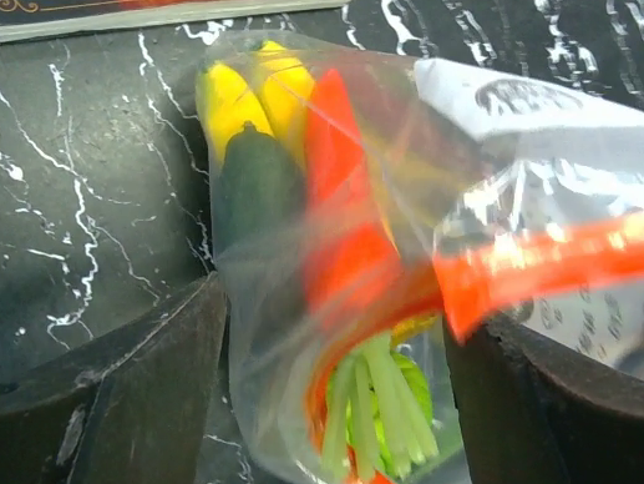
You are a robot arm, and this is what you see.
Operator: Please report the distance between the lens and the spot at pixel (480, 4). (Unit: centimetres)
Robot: 40.7 cm from the camera.
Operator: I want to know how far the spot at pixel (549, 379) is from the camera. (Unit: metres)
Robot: About 0.079 m from the camera.
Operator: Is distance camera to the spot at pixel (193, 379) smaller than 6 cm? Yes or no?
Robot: No
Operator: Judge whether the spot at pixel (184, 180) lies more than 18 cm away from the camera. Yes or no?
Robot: Yes
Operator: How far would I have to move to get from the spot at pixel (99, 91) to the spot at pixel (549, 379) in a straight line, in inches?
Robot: 11.2 in
